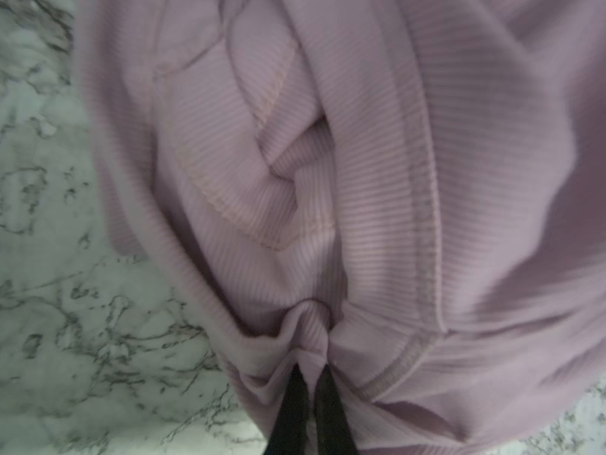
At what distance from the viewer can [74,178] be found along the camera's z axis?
99 mm

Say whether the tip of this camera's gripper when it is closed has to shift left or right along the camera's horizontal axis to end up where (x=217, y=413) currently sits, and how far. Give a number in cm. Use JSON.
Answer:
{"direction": "left", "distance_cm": 3.8}

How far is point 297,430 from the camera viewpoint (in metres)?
0.06

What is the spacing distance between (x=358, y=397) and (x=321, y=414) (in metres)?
0.02

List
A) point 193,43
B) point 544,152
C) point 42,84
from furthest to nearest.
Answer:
point 42,84, point 193,43, point 544,152

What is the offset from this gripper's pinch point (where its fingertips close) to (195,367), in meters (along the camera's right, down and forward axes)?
(-0.046, 0.002, 0.012)

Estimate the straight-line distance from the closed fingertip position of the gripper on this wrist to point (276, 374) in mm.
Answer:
12

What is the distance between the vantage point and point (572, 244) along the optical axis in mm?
56

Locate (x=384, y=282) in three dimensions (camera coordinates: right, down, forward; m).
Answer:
(0.023, 0.014, 0.069)

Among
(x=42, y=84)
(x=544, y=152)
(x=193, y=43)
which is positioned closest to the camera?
(x=544, y=152)

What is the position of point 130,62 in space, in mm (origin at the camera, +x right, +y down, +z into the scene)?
(-51, -46, 77)

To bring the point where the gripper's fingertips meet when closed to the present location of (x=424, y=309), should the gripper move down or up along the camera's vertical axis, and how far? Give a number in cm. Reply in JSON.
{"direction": "up", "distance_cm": 3.3}

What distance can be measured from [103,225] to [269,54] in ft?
0.28

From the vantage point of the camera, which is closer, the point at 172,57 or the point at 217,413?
the point at 172,57

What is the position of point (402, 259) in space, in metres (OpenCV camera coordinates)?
(0.025, 0.008, 0.064)

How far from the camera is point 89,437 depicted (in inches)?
3.95

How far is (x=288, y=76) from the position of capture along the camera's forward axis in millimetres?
70

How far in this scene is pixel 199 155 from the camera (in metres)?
0.07

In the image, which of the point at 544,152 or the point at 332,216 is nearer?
the point at 544,152

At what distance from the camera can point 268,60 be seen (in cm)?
7.0

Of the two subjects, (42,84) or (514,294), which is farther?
(42,84)

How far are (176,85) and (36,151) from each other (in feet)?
0.22

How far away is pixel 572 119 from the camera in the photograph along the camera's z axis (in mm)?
60

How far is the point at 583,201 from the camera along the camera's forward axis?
0.188 ft

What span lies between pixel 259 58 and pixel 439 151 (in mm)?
52

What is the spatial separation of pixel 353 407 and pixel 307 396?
0.02m
